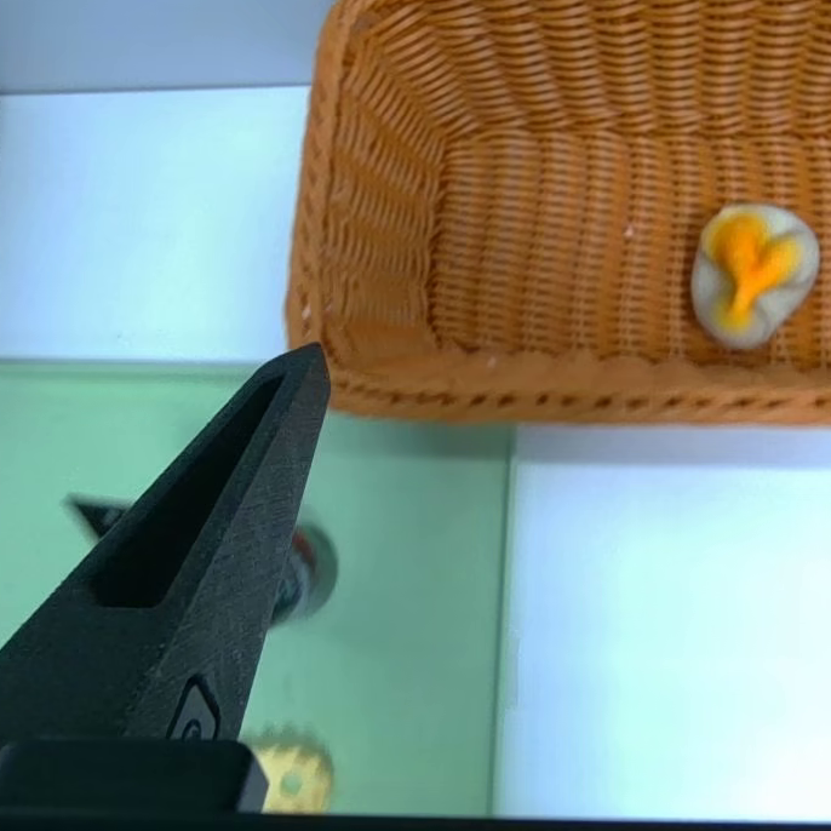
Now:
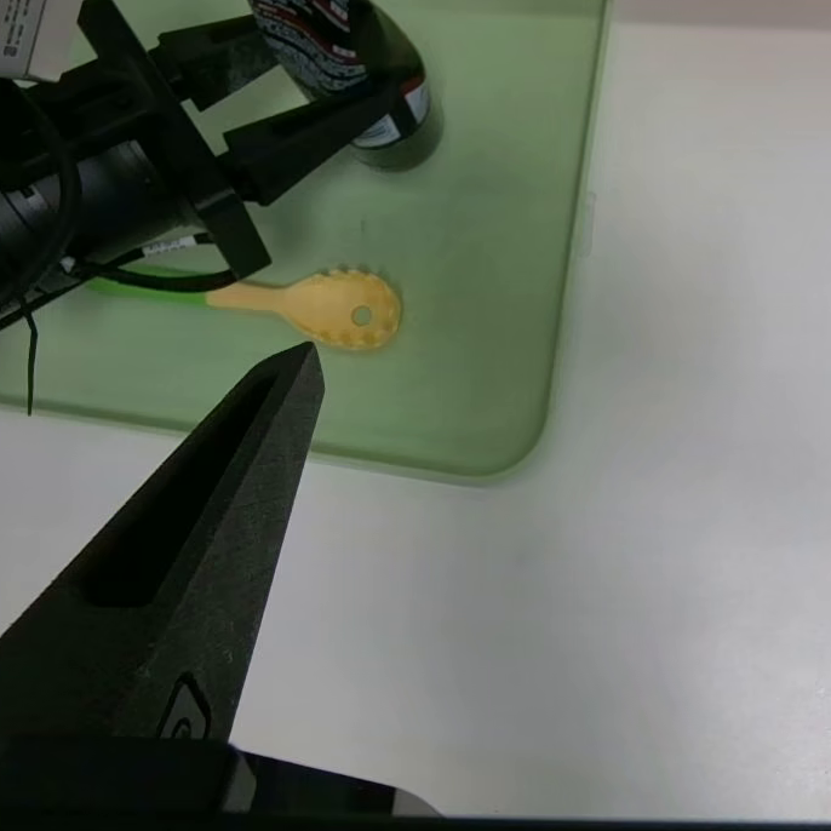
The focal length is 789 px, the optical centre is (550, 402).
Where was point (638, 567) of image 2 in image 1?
out of view
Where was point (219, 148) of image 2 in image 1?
hidden
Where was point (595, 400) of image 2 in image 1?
out of view
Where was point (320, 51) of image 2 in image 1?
hidden
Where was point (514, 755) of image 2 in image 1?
out of view
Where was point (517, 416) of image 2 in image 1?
out of view
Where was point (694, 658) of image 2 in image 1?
out of view
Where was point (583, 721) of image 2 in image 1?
out of view
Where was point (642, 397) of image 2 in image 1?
out of view
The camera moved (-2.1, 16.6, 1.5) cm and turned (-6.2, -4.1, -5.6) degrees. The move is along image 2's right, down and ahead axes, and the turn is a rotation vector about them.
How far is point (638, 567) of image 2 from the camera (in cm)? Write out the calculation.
Match in image 1: out of view, so can't triangulate
Depth by eye ≈ 35.0 cm
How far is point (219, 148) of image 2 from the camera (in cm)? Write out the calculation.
Match in image 1: hidden, so can't triangulate
Depth by eye ≈ 40.3 cm
